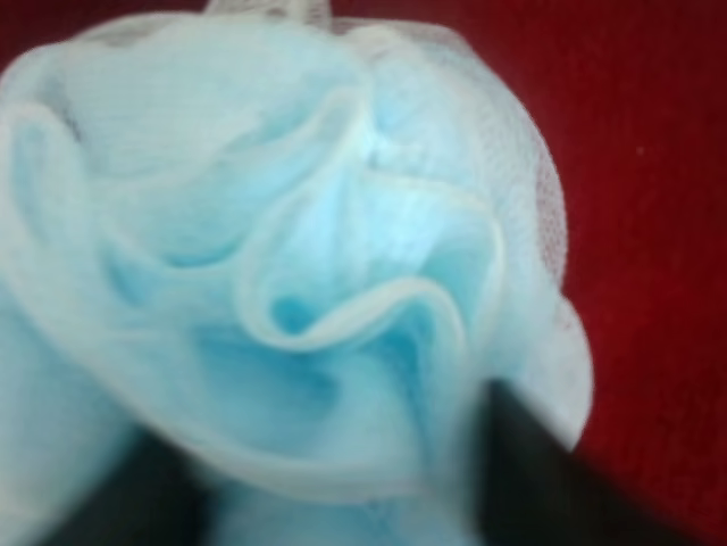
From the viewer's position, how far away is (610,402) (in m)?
0.19

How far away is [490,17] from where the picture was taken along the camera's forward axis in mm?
195

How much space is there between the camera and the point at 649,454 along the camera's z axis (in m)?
0.19

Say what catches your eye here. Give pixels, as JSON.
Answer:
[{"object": "pouf", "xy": [331, 249]}]

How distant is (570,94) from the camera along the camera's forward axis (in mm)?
192

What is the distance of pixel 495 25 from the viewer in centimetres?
19.5
